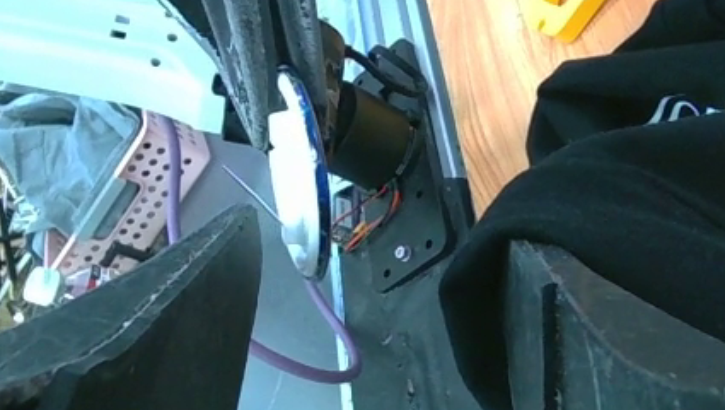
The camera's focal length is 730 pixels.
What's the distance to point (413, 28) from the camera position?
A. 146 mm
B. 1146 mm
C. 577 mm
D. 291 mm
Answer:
C
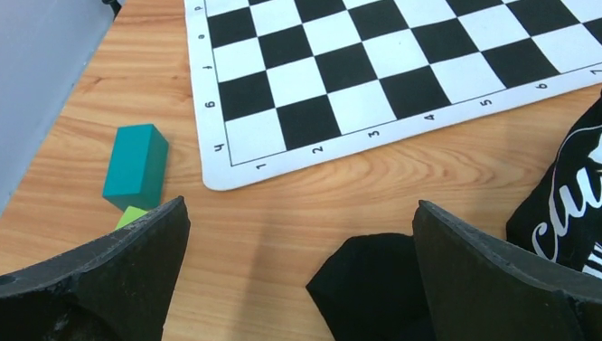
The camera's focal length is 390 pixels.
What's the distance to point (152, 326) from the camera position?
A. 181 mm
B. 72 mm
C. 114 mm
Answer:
C
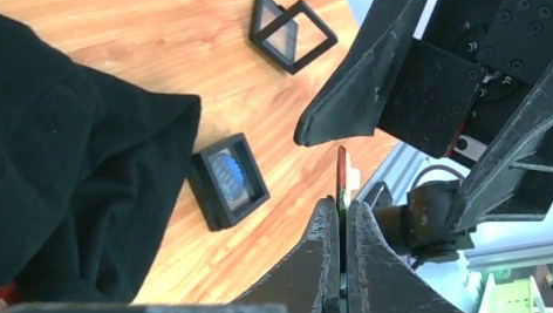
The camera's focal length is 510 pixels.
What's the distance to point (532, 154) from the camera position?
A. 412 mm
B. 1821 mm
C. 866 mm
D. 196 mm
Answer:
D
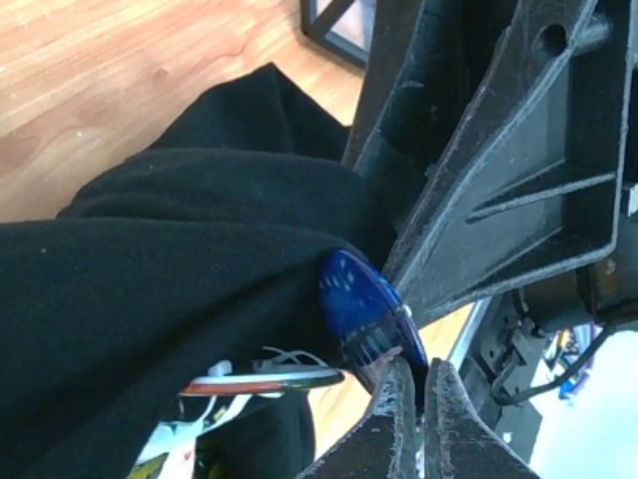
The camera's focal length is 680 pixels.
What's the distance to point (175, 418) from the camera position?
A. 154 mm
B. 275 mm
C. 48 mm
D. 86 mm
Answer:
A
